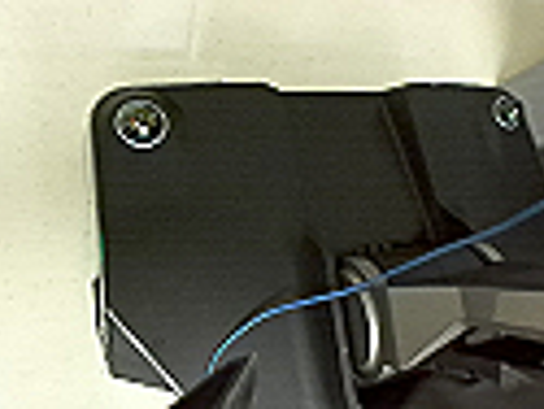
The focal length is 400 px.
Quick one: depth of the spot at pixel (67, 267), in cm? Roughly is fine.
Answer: 68
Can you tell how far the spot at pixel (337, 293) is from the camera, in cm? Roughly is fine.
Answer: 37
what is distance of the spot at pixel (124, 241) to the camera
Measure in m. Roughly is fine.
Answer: 0.42
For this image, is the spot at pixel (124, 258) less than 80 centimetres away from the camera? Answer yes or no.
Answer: Yes
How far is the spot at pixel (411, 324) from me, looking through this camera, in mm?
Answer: 331
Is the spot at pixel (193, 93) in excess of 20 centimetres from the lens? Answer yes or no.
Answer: Yes
